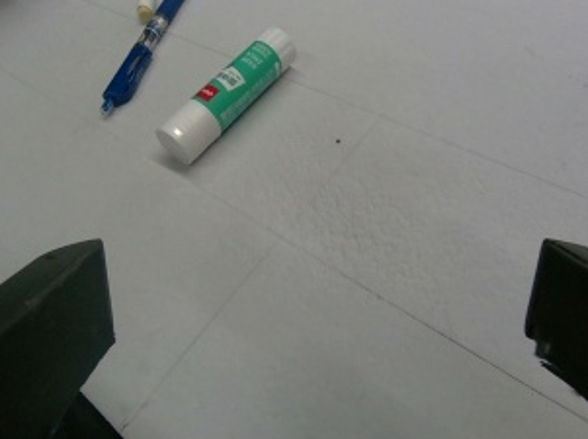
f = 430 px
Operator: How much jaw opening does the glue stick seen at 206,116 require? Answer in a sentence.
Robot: The glue stick seen at 206,116 is approximately 1.0 inches in width.
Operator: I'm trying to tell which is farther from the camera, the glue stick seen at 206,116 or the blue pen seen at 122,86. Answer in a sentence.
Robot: Between the glue stick seen at 206,116 and the blue pen seen at 122,86, the greater distance from the camera belongs to the blue pen.
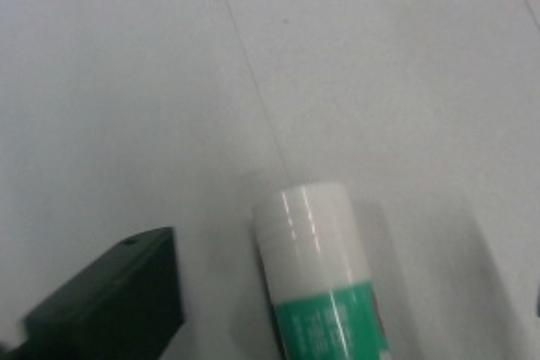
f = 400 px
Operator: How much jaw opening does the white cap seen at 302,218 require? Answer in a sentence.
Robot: The white cap seen at 302,218 is approximately 1.0 inches in width.
